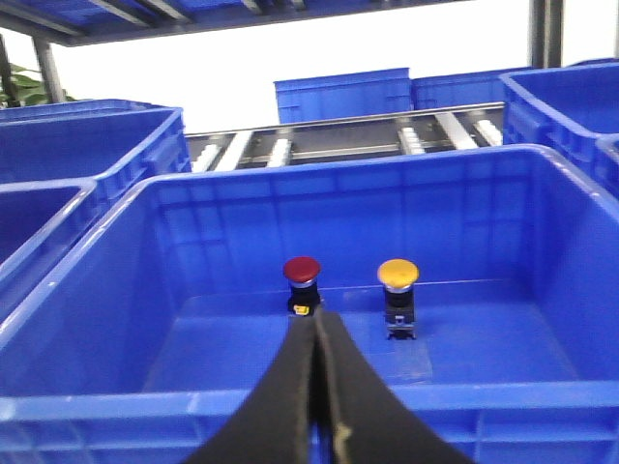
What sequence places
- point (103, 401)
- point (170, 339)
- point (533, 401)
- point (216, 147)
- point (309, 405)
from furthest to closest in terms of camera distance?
point (216, 147) → point (170, 339) → point (103, 401) → point (533, 401) → point (309, 405)

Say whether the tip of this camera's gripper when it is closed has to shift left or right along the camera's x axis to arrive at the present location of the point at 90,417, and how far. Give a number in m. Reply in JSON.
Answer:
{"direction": "left", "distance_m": 0.108}

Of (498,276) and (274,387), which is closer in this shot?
(274,387)

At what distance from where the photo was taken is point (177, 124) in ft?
2.495

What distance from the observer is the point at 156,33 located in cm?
200.7

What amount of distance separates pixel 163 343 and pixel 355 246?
0.762 feet

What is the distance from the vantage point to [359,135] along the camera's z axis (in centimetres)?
113.8

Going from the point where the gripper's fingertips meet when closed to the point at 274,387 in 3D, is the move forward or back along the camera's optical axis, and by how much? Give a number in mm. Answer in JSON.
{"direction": "back", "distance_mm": 35}

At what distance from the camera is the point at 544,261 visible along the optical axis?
1.542ft

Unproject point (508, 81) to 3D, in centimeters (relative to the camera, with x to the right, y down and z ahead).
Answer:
(29.3, -21.0, 71.6)

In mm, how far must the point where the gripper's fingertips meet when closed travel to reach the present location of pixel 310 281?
359

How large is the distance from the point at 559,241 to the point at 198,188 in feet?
1.180

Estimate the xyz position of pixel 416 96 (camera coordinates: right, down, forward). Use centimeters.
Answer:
(36.2, -44.1, 166.7)

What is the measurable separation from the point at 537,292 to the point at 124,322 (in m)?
0.407

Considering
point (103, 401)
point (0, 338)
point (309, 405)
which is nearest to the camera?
point (309, 405)

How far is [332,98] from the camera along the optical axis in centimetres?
144.0

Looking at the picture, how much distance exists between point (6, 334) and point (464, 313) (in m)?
0.406

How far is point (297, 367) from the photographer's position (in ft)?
0.288

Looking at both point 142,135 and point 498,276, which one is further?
point 142,135

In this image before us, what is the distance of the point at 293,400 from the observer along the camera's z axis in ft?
0.255

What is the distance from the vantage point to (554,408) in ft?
0.695

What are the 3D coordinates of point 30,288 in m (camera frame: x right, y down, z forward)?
(-0.229, 0.054, 0.388)

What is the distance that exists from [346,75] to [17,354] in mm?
1270

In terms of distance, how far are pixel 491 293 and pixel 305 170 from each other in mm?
245

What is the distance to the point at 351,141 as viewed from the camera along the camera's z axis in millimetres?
1145

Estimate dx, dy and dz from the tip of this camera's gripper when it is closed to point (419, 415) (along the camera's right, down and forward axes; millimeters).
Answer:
(49, 59, 107)

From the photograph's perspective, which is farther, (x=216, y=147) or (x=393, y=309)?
(x=216, y=147)
